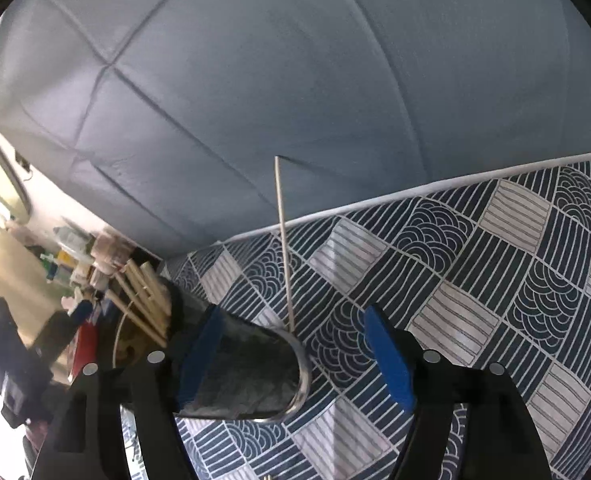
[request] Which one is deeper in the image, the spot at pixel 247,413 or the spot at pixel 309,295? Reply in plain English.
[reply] The farther one is the spot at pixel 309,295.
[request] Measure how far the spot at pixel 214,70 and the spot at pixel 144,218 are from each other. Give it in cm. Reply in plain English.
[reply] Roughly 32.8 cm.
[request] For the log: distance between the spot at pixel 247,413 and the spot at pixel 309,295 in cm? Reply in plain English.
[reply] The distance is about 15.2 cm.
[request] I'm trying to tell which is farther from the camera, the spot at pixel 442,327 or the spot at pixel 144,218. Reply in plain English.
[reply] The spot at pixel 144,218 is further.
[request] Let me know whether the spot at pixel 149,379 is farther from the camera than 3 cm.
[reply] yes
